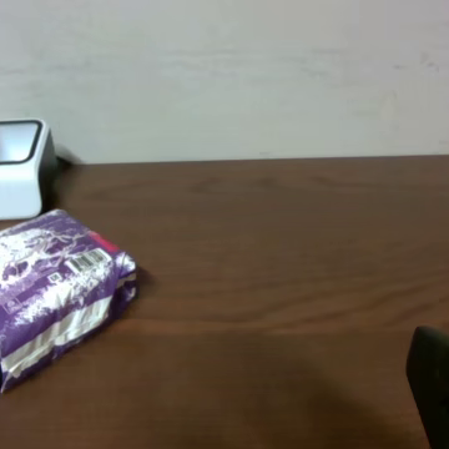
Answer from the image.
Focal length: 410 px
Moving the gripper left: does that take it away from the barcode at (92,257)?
no
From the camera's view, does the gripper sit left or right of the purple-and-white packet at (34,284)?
right
